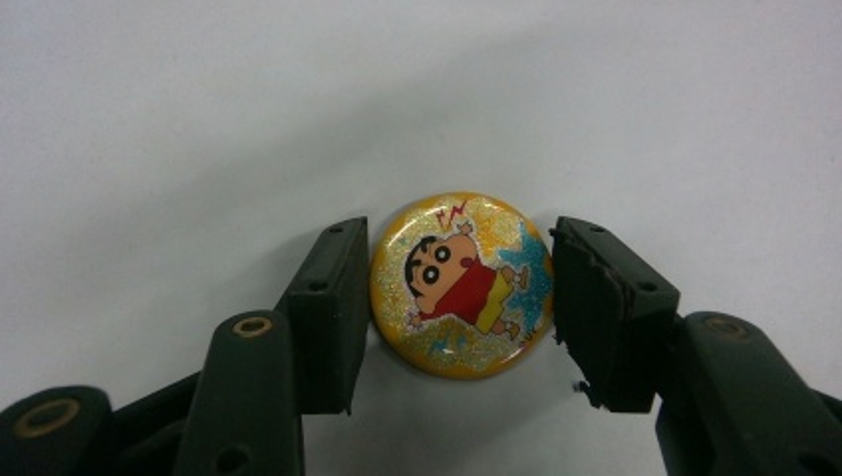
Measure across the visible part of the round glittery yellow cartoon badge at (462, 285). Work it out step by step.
Physical span ≈ 3.7 cm
Edge pixels: (372, 285), (551, 285)
Apparent span = 551 − 372 = 179 px
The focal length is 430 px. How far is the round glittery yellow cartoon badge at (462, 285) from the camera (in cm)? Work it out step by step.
Depth = focal length × physical span ÷ apparent span = 430 × 3.7 ÷ 179 = 8.9 cm
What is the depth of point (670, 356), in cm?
6.8
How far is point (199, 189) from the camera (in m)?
0.113
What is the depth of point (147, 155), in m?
0.116
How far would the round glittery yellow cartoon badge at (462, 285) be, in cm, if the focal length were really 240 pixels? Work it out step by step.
Depth = focal length × physical span ÷ apparent span = 240 × 3.7 ÷ 179 = 5.0 cm
